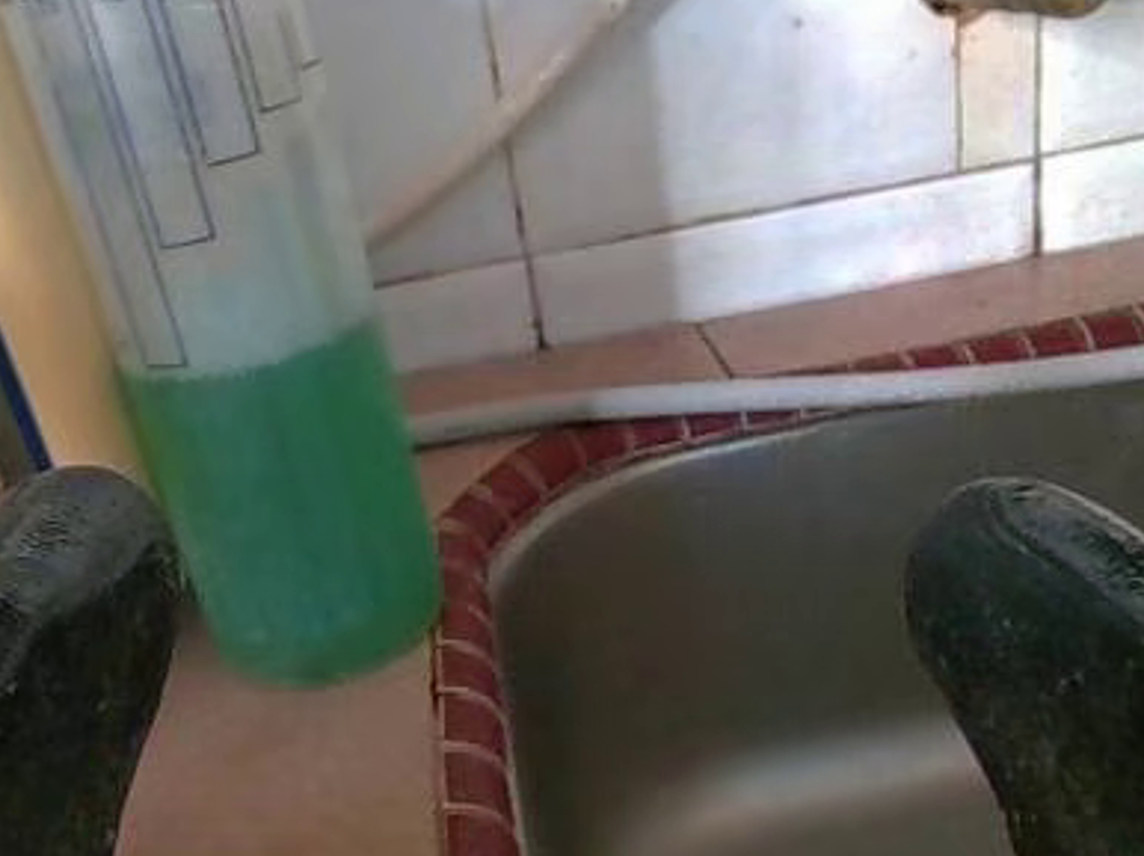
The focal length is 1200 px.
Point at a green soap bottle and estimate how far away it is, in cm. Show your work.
Pixel: (247, 312)
Edges: (85, 239), (339, 170)
Apparent size = sqrt((339 - 85)**2 + (239 - 170)**2) = 263 px
True size ~ 5.3 cm
Depth = focal length * true size / apparent size = 1200 * 5.3 / 263 = 24.2 cm
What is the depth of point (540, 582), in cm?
34.1
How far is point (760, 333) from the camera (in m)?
0.42
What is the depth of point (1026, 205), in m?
0.44
